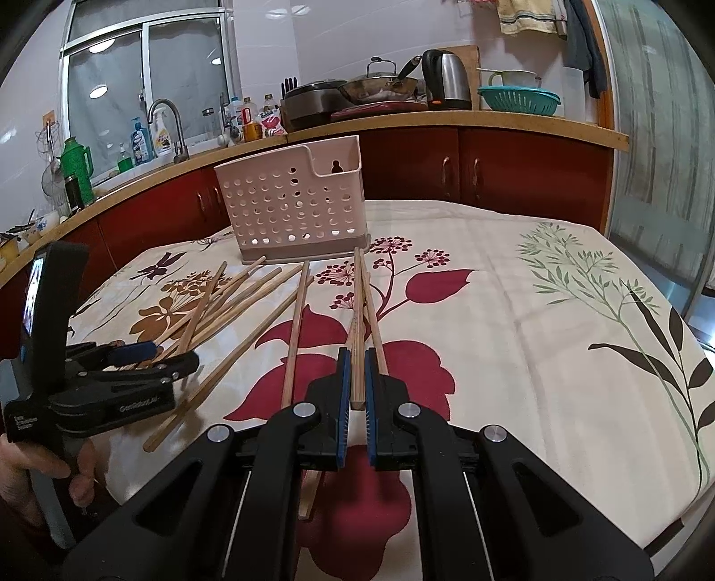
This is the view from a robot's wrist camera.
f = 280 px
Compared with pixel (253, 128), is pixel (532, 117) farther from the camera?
No
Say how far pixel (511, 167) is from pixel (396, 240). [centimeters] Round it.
40 cm
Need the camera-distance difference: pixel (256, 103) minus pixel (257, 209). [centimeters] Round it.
83 cm
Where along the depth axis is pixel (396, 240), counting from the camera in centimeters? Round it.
37 cm
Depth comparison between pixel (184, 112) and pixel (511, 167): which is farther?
Pixel (184, 112)
